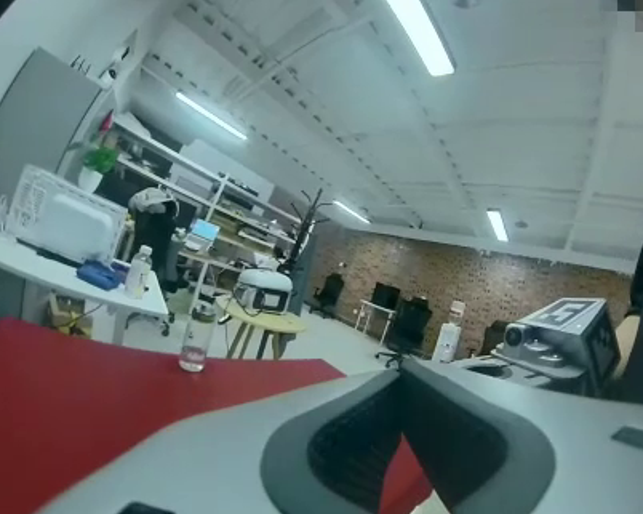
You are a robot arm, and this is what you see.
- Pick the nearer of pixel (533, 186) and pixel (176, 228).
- pixel (533, 186)
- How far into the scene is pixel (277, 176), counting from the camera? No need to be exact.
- around 5.1 metres
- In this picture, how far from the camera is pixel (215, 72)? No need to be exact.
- around 2.8 metres
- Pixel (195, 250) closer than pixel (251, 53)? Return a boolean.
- false
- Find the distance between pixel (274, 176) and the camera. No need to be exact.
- around 5.1 metres
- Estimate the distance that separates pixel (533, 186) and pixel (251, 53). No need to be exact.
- around 3.8 metres
